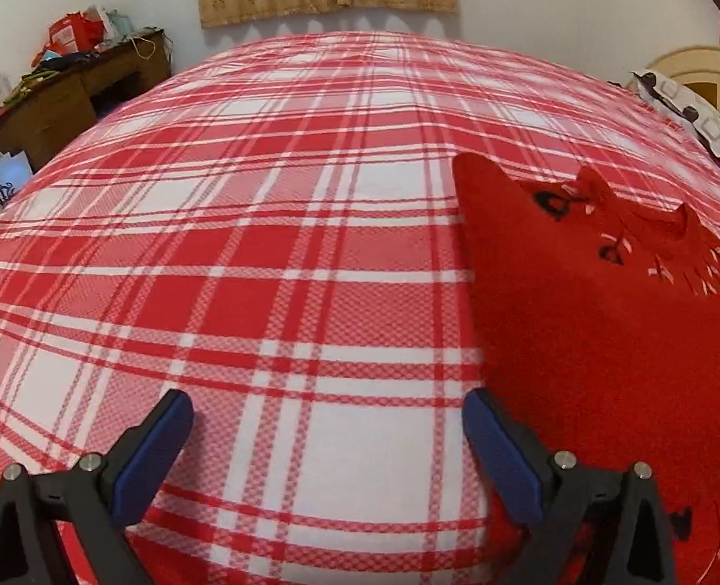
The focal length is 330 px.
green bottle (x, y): not in this picture
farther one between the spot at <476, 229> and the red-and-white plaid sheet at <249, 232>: the red-and-white plaid sheet at <249, 232>
